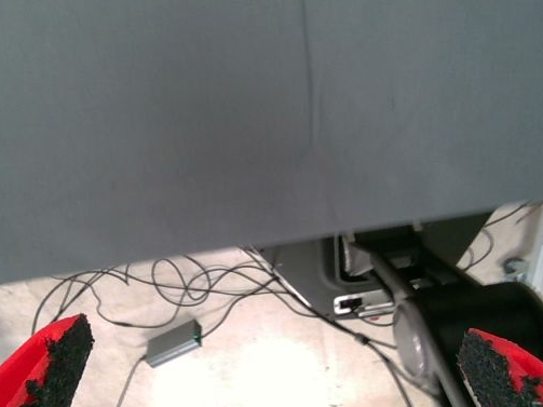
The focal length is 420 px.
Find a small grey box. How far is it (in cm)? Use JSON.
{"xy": [184, 338], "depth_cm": 144.3}
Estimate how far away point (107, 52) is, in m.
0.217
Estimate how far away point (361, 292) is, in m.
1.032
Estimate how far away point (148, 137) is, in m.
0.242
